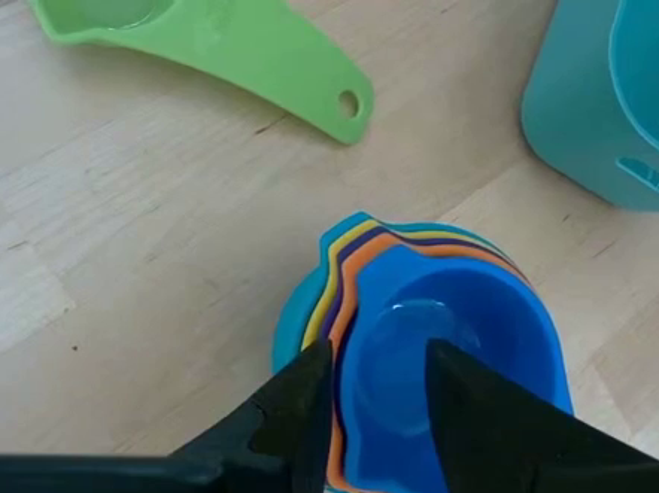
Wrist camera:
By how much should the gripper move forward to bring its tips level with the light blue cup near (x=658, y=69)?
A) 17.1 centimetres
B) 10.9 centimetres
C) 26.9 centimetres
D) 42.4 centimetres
A
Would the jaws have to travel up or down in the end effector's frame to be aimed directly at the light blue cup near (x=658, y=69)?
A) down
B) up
B
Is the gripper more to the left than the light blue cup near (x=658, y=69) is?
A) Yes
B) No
A
